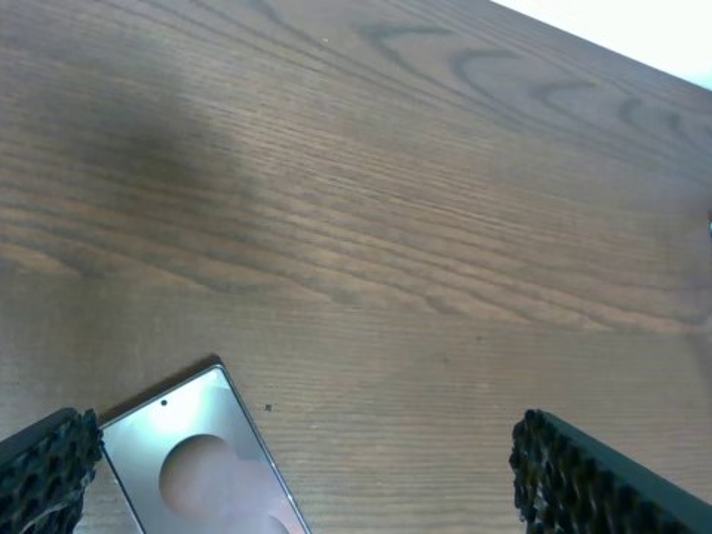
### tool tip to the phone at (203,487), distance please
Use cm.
approximately 19.9 cm

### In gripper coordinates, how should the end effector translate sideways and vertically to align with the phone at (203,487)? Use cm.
left by 5.7 cm / down by 15.3 cm

